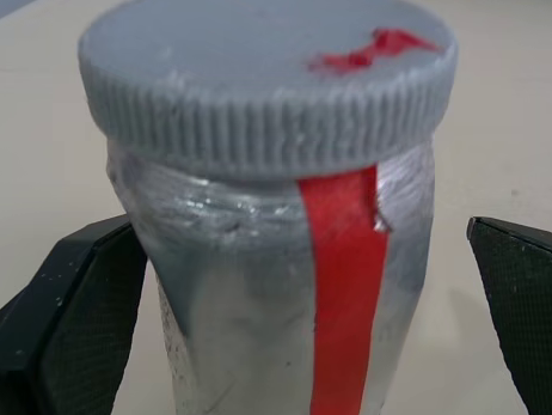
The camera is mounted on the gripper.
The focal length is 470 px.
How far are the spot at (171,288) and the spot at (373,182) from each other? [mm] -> Approx. 32 mm.
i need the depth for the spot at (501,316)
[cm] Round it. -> Approx. 9 cm.
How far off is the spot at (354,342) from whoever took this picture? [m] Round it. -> Approx. 0.07 m.
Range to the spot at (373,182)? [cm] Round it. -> Approx. 6 cm.
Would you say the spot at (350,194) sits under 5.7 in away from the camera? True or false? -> True.
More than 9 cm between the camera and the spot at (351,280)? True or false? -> False.
